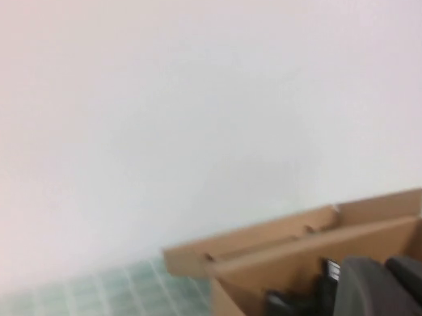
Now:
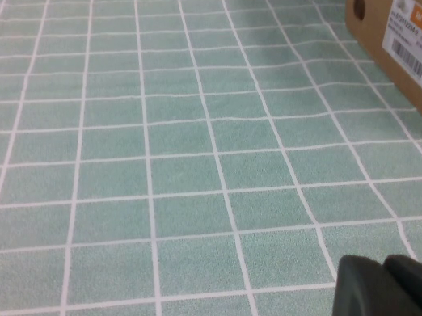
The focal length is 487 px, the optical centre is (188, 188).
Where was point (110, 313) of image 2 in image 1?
out of view
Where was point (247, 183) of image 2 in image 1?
out of view
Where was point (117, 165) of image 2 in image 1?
out of view
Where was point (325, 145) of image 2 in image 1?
out of view
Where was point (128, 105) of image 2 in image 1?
out of view
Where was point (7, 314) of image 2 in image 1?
out of view
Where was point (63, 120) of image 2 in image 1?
out of view
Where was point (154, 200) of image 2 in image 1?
out of view
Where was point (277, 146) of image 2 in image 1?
out of view
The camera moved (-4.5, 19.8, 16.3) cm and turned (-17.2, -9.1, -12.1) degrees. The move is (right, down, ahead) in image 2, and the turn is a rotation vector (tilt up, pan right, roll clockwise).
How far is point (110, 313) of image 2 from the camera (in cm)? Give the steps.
Same point in image 1: out of view, so can't triangulate
Estimated depth ≈ 24.2 cm
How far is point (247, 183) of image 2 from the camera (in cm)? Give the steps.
Same point in image 1: out of view, so can't triangulate
Estimated depth ≈ 31.3 cm
